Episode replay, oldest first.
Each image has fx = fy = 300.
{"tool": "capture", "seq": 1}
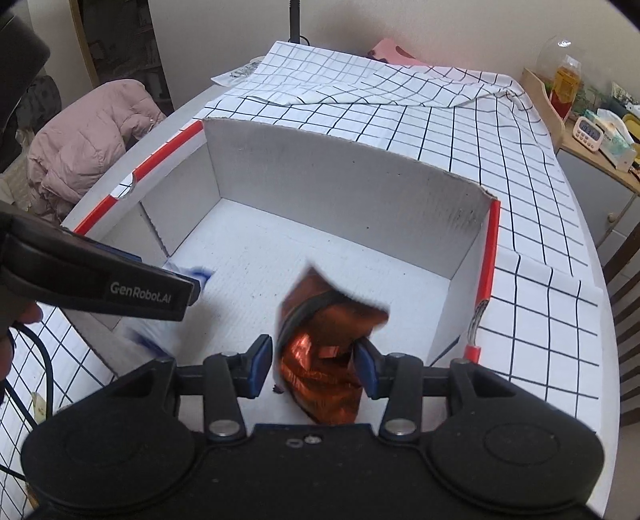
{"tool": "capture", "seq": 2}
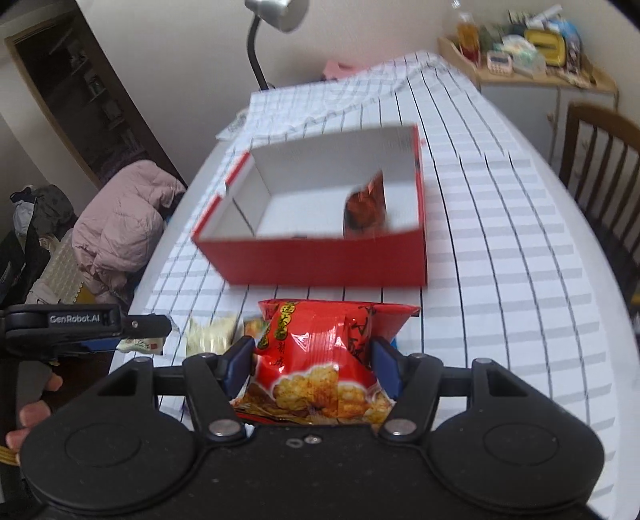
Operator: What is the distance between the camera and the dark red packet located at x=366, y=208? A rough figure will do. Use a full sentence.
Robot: Relative to the camera, the dark red packet located at x=366, y=208 sits at a depth of 36 cm.
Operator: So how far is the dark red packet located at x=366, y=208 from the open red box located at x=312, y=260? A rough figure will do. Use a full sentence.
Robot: Between the dark red packet located at x=366, y=208 and the open red box located at x=312, y=260, the distance is 10 cm.
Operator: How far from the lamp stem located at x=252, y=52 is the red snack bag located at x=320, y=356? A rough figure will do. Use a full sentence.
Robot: In the real scene, the red snack bag located at x=320, y=356 and the lamp stem located at x=252, y=52 are separated by 96 cm, point to point.
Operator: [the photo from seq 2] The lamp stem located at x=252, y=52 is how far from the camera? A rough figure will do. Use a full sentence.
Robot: The z-distance from the camera to the lamp stem located at x=252, y=52 is 73 cm.
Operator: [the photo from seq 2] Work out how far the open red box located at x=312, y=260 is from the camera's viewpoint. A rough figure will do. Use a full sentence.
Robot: The open red box located at x=312, y=260 appears at a camera distance of 33 cm.
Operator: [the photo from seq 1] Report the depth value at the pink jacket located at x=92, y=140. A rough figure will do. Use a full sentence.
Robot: The range from the camera to the pink jacket located at x=92, y=140 is 64 cm.
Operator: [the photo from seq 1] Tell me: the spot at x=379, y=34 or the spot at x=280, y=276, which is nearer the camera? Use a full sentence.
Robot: Between the spot at x=379, y=34 and the spot at x=280, y=276, the one more in the foreground is the spot at x=280, y=276.
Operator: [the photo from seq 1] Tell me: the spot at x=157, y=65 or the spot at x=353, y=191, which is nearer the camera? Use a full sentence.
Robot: Depth-wise, of the spot at x=157, y=65 and the spot at x=353, y=191, the nearer is the spot at x=353, y=191.
